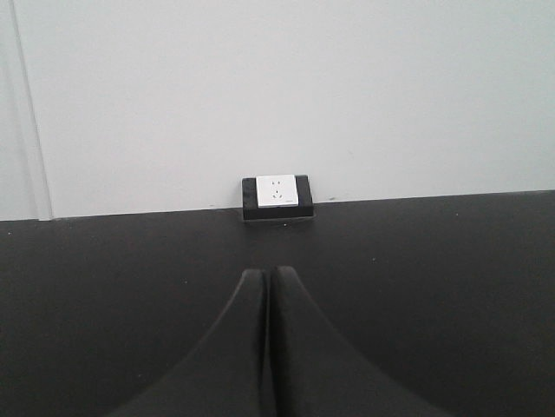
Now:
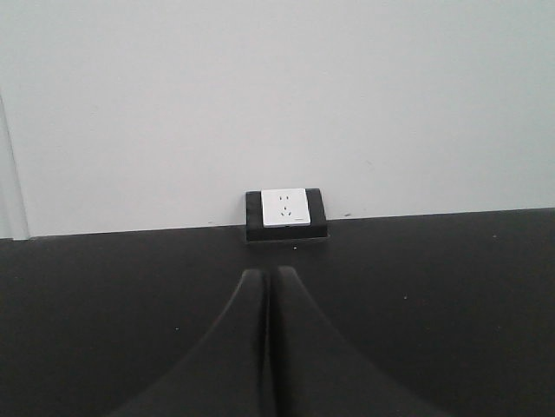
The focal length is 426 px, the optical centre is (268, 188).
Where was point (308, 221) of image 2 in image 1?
[296, 203]
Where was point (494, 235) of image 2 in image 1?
[458, 214]
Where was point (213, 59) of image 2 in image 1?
[214, 61]
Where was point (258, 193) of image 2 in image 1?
[254, 179]
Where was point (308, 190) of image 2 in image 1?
[297, 176]
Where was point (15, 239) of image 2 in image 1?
[40, 219]
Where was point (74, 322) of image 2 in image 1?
[100, 279]
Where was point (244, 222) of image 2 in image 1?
[241, 205]
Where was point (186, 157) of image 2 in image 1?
[190, 147]
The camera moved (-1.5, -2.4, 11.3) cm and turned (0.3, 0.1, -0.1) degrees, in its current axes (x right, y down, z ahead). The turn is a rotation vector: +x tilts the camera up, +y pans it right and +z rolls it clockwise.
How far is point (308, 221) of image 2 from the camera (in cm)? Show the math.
Same point in image 1: (296, 203)
Lens distortion: small
Without the rotation = (296, 203) rotated by (-0.3, -0.1, 0.1) degrees = (295, 205)
Parallax in y = 205 − 221 = -16 px
Pixels from centre = 205 − 188 = 17 px
Depth = (focal length × move down − pixels from centre × move ahead) ÷ parallax = (426 × (-2.4) − 17 × 11.3) ÷ (-16) = (-1022.4 − 192.1) ÷ (-16) = -1214.5 ÷ (-16) = 75.9 cm
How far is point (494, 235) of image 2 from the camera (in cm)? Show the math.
Same point in image 1: (458, 214)
Lens distortion: small
Without the rotation = (458, 214) rotated by (-0.3, -0.1, 0.1) degrees = (457, 217)
Parallax in x = 457 − 494 = -37 px
Pixels from centre = 457 − 268 = 189 px
Depth = (focal length × move right − pixels from centre × move ahead) ÷ parallax = (426 × (-1.5) − 189 × 11.3) ÷ (-37) = (-639 − 2135.7) ÷ (-37) = -2774.7 ÷ (-37) = 75.0 cm
